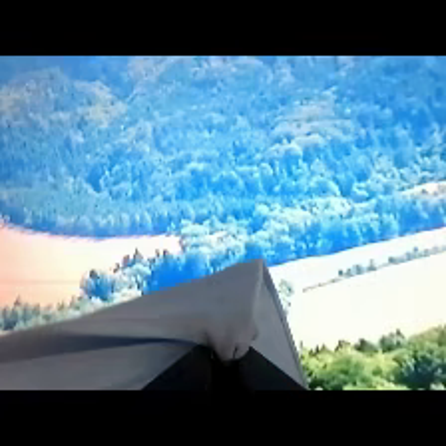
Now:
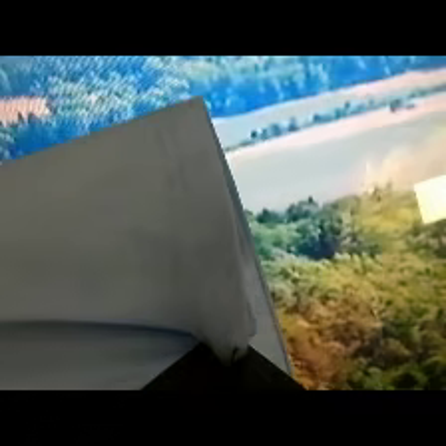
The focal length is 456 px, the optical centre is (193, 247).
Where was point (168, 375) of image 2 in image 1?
on the gripper
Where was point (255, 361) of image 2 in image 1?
on the gripper
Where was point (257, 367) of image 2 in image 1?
on the gripper
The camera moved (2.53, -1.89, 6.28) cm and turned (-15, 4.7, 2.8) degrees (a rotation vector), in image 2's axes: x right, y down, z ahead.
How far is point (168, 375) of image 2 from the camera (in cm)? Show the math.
Match in image 1: it moves with the camera, so can't triangulate
Depth by eye ~ 12.2 cm
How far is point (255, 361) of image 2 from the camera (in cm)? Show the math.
Match in image 1: it moves with the camera, so can't triangulate
Depth by eye ~ 13.4 cm
